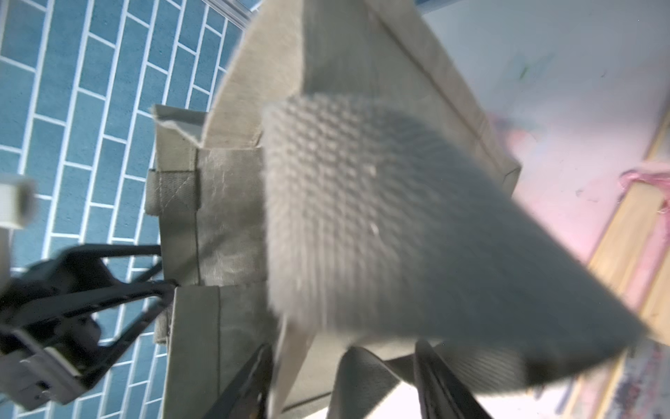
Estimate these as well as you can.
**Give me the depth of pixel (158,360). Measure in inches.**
23.4 in.

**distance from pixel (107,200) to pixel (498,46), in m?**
0.714 m.

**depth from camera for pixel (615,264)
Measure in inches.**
8.3 in.

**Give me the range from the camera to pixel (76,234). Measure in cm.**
45.2 cm.

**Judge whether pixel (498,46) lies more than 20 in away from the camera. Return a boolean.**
False

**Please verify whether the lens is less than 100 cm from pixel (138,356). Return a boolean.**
True

